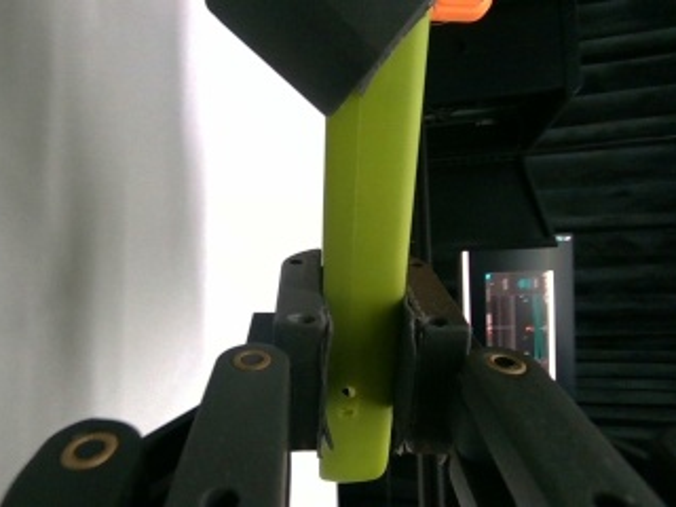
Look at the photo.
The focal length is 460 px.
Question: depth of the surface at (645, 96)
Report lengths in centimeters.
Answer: The surface at (645, 96) sits 234.2 centimeters from the camera.

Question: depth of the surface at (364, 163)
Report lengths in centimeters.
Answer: The surface at (364, 163) sits 7.6 centimeters from the camera.

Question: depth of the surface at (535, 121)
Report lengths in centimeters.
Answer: The surface at (535, 121) sits 170.8 centimeters from the camera.

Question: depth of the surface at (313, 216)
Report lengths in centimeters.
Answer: The surface at (313, 216) sits 40.0 centimeters from the camera.

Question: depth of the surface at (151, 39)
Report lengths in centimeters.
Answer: The surface at (151, 39) sits 17.0 centimeters from the camera.

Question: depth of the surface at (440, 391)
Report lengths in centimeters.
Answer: The surface at (440, 391) sits 7.8 centimeters from the camera.

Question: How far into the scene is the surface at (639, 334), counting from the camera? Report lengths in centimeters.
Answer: In camera coordinates, the surface at (639, 334) has a depth of 248.9 centimeters.

